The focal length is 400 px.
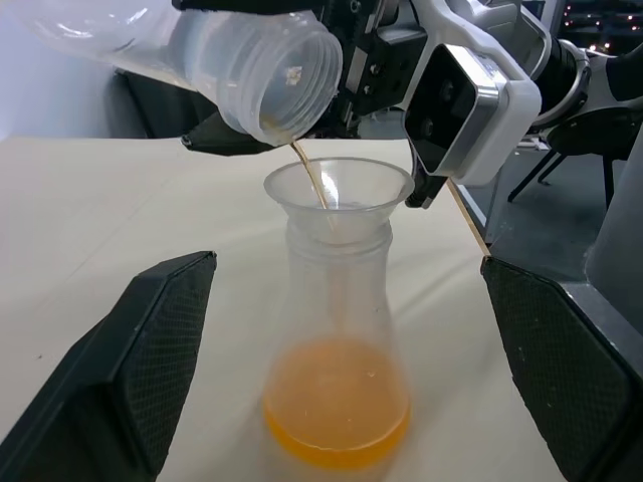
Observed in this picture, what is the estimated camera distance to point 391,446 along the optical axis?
0.670 feet

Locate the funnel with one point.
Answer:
(338,197)

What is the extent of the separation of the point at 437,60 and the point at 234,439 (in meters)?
0.202

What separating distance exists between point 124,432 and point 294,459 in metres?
0.160

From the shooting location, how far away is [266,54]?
124 millimetres

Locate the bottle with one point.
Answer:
(338, 383)

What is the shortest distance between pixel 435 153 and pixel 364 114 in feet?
0.111

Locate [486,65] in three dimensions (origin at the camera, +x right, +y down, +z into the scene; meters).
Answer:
(0.056, -0.060, 0.133)

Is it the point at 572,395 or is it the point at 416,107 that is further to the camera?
the point at 416,107

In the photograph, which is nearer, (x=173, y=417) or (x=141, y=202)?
(x=173, y=417)

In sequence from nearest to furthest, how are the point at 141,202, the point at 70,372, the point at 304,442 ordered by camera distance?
1. the point at 70,372
2. the point at 304,442
3. the point at 141,202

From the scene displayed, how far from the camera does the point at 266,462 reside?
0.197m

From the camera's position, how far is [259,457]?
19.9 cm

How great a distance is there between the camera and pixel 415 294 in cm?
32.3

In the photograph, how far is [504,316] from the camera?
90mm

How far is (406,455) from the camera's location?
0.200 metres

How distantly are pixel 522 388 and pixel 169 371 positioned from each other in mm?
70

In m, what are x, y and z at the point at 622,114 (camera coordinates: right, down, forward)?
(0.217, -0.092, 0.282)

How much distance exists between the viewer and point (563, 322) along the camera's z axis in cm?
6.8
